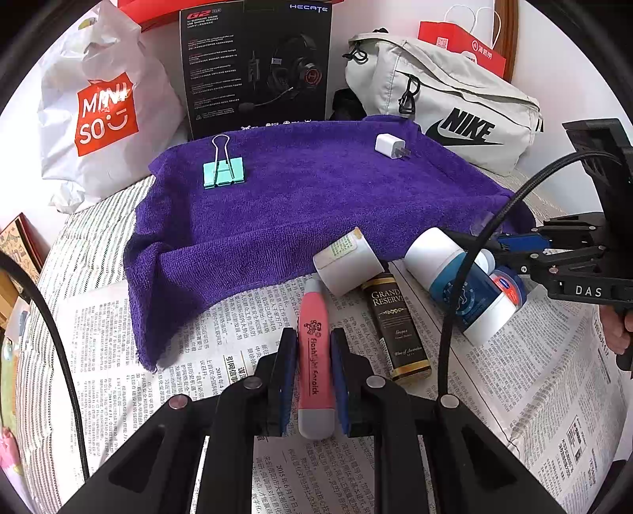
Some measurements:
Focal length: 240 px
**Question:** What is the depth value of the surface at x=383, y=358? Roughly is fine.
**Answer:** That's 12 cm.

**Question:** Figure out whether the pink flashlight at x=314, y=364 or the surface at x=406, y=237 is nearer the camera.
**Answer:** I'd say the pink flashlight at x=314, y=364.

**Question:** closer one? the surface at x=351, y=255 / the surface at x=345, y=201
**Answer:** The surface at x=351, y=255, by the look of it.

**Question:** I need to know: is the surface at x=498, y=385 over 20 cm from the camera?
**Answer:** No

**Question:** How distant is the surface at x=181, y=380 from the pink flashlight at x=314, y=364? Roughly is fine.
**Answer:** That's roughly 7 cm.

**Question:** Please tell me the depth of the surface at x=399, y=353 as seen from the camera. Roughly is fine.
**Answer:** Depth: 11 cm.

